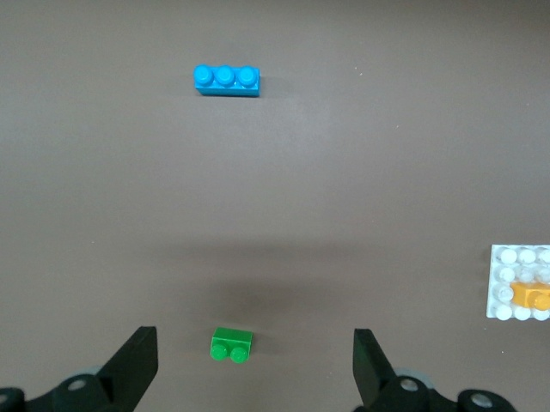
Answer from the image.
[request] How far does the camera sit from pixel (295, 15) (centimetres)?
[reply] 51.1 cm
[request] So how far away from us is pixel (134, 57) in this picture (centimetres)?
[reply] 51.6 cm
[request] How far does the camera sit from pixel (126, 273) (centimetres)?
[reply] 55.3 cm
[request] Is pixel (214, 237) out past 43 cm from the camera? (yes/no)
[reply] yes
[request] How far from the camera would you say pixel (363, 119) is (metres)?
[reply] 0.529 m
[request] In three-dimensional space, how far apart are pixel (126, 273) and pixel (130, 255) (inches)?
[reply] 1.2 in
